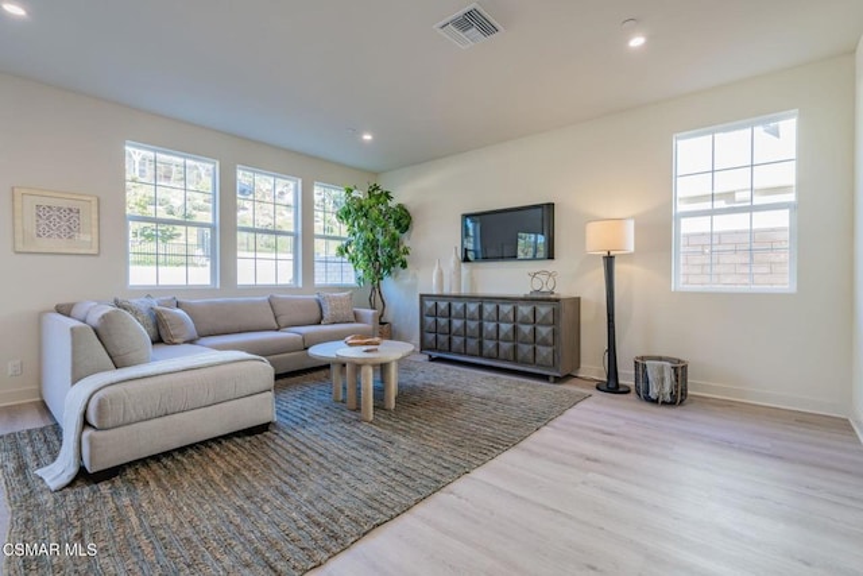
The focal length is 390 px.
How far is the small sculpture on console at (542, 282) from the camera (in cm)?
443.0
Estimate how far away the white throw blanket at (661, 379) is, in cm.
320.7
